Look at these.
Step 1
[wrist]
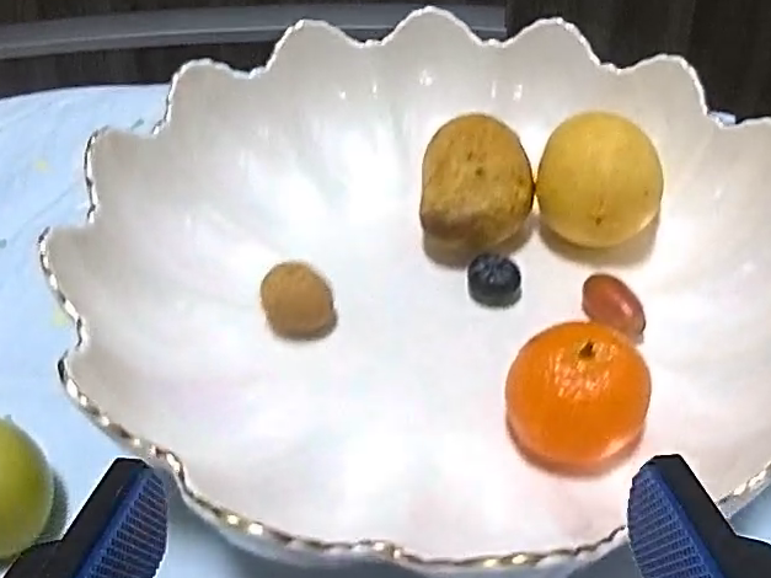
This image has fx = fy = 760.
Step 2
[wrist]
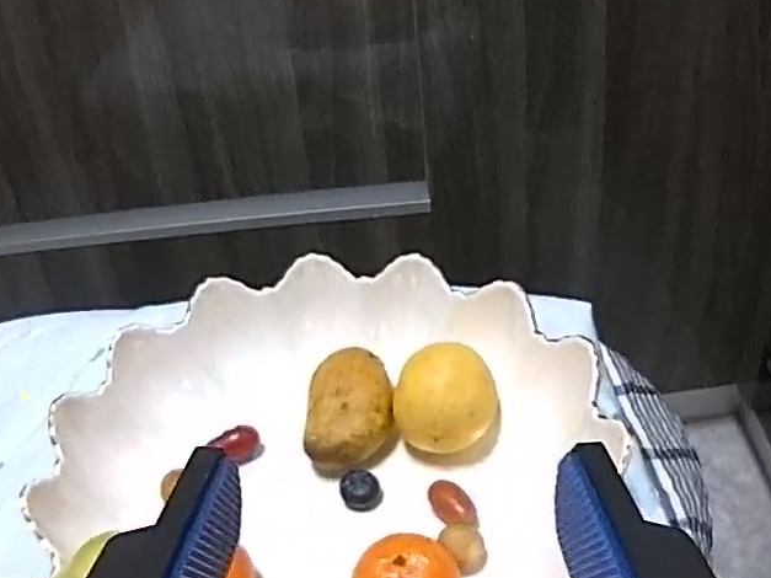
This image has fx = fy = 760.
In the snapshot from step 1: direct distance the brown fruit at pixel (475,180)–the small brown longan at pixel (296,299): 3.5 inches
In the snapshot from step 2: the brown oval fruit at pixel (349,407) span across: 1.8 inches
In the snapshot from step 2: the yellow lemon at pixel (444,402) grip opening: 2.1 inches
